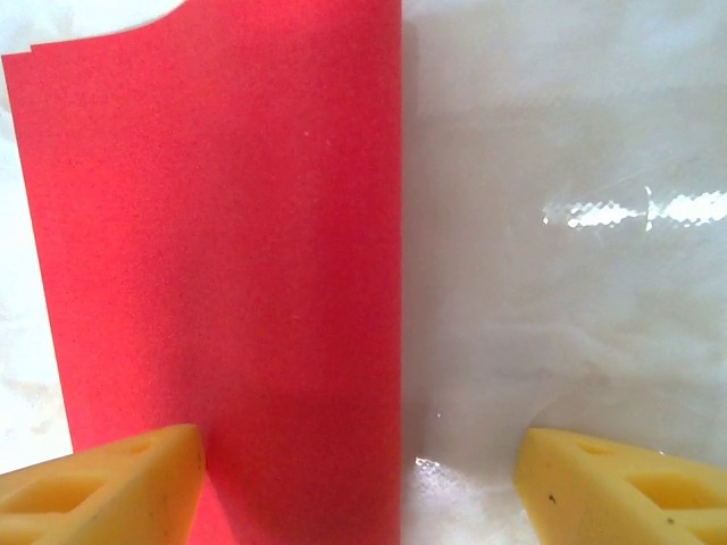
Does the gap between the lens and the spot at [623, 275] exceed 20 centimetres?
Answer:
no
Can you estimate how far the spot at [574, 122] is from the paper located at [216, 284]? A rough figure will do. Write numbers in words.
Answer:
seven centimetres
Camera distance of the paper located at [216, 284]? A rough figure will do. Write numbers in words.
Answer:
nine centimetres
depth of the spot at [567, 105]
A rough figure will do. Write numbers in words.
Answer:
seven centimetres
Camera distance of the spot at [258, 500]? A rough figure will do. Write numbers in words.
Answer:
ten centimetres
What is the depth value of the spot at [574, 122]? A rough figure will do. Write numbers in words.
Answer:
seven centimetres
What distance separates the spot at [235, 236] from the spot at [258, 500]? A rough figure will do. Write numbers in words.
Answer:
six centimetres
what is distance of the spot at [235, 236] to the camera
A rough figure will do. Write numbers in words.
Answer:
nine centimetres
